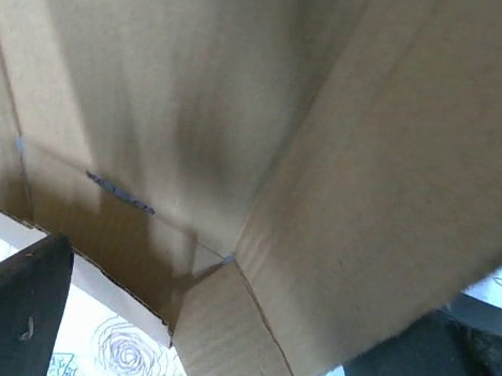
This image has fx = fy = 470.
> how far ahead of the gripper tips is the box seen at (232,164) along its axis
Tell me briefly.
About 0.9 cm, forward only.
> For alignment with the box seen at (232,164), is a rightward move of the end effector required? (yes/no)
Yes
